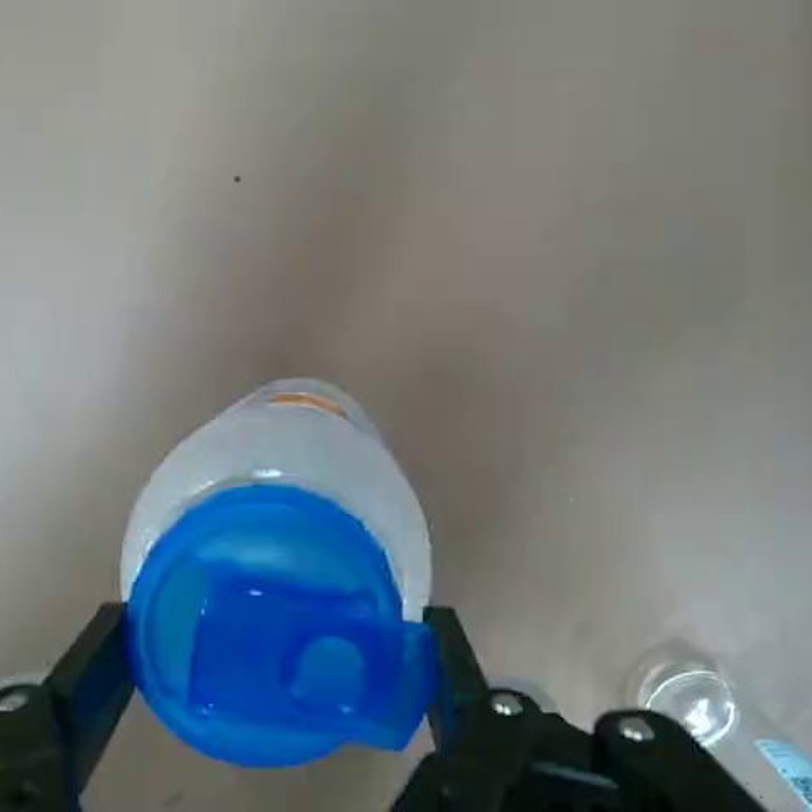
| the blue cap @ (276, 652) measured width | 5.9 centimetres. |
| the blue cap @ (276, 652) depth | 13.6 centimetres. |
